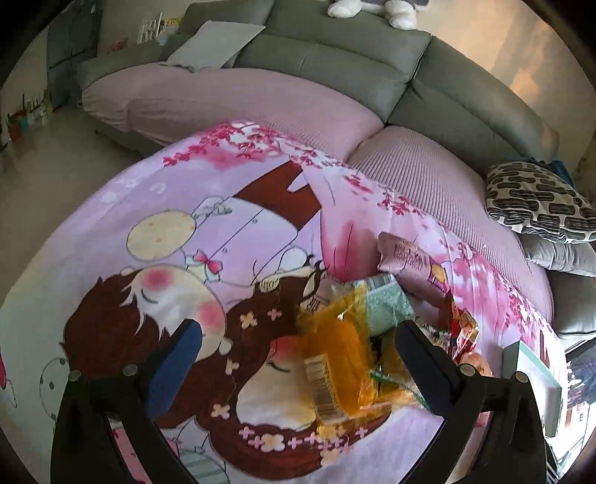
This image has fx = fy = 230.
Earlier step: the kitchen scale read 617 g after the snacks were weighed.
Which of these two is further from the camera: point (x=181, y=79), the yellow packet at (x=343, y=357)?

point (x=181, y=79)

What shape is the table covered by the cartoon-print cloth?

Rounded

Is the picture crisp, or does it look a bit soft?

It looks a bit soft, with fine details such as the small print on the packages hard to make out.

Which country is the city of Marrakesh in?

Morocco

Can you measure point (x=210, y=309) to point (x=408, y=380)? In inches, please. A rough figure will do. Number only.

6

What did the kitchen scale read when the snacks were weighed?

617 g

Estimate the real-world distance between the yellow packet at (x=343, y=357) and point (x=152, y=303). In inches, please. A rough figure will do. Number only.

6

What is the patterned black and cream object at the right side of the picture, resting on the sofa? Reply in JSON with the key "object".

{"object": "cushion"}

